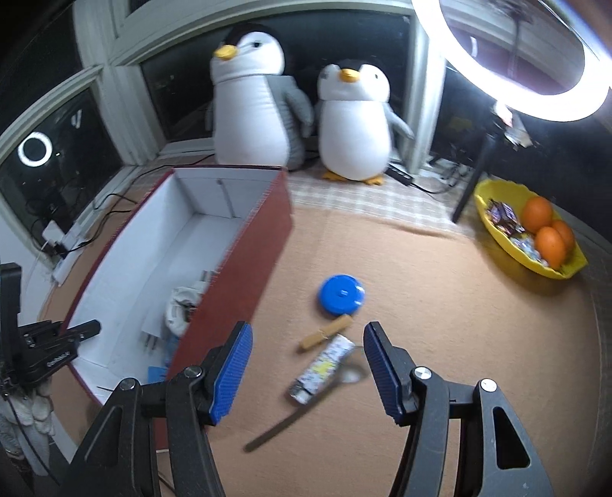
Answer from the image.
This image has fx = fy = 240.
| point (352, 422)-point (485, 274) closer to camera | point (352, 422) |
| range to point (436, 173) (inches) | 15.8 |
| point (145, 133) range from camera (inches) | 18.9 |
